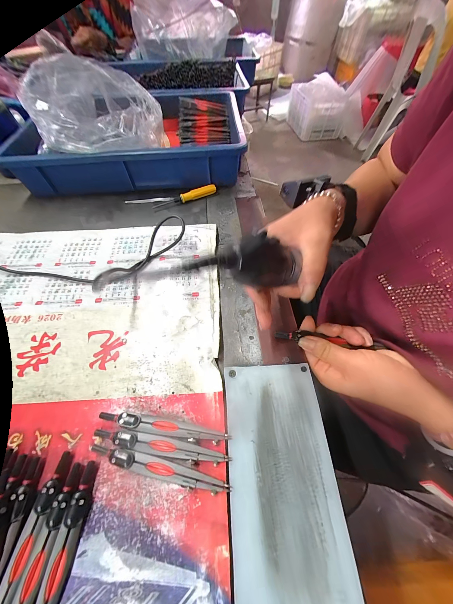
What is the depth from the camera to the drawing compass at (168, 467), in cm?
20.0
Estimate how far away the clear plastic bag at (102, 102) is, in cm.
38.6
